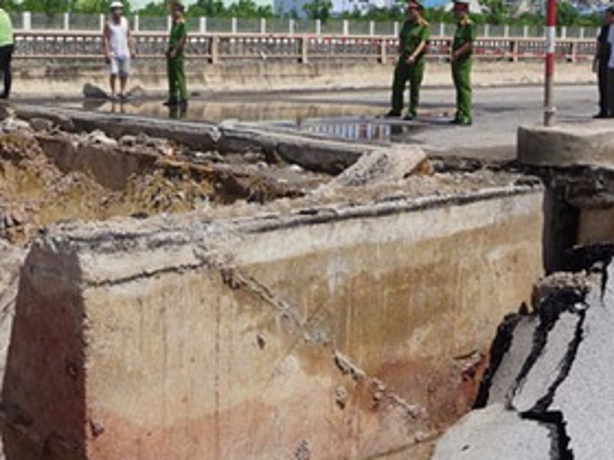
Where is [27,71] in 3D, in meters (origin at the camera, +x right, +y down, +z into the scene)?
(-4.25, -2.41, 17.81)

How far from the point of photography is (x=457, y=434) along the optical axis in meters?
7.34

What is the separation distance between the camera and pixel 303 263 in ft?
22.8

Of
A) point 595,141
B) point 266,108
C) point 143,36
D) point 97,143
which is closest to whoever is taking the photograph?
point 595,141

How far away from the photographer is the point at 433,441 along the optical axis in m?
7.72

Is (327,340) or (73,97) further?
(73,97)

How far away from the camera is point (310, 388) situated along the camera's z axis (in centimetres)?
704

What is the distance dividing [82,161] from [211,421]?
576 centimetres

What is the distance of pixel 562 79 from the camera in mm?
26843

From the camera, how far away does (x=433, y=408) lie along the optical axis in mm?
7724

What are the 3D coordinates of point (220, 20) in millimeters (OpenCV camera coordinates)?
(-2448, -5887, 33215)

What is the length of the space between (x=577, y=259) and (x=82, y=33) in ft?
47.6

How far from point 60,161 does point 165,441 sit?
20.9 ft

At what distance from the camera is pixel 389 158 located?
27.9 ft

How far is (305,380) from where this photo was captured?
7.02 m

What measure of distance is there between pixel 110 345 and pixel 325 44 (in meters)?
20.2

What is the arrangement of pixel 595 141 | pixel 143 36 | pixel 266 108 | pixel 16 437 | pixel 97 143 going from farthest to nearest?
1. pixel 143 36
2. pixel 266 108
3. pixel 97 143
4. pixel 595 141
5. pixel 16 437

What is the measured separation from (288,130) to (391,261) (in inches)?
162

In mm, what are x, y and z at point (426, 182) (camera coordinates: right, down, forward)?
(826, -324, 8155)

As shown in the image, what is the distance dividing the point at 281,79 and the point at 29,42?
4.70 meters

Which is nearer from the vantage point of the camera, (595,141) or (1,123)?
(595,141)

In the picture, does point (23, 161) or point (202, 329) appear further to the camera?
point (23, 161)

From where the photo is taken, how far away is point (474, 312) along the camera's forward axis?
26.0ft
